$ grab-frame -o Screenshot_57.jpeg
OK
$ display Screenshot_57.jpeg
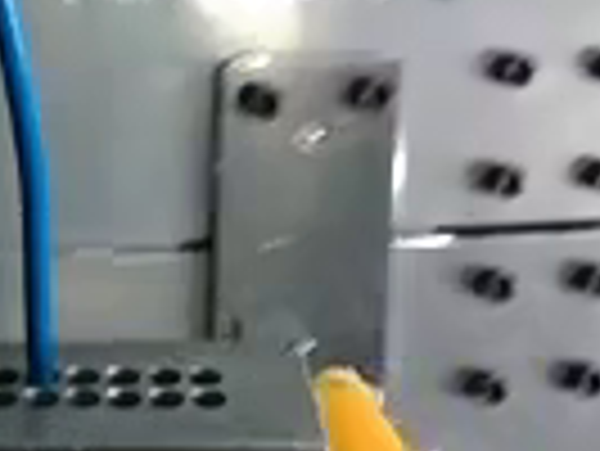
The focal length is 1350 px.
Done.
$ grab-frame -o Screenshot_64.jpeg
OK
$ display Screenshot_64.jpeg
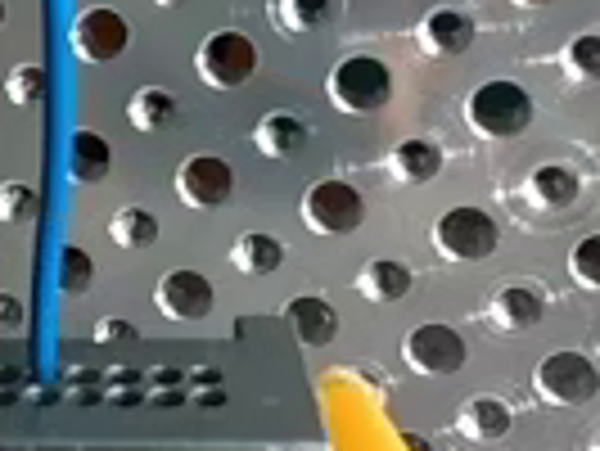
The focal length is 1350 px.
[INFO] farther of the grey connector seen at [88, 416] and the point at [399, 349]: point at [399, 349]
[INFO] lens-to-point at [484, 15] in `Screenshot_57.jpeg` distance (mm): 379
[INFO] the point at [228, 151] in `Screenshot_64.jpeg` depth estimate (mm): 212
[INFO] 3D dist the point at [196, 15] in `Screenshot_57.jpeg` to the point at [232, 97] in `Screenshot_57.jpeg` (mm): 23
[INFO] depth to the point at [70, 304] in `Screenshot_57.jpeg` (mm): 358
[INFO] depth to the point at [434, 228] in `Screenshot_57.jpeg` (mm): 390
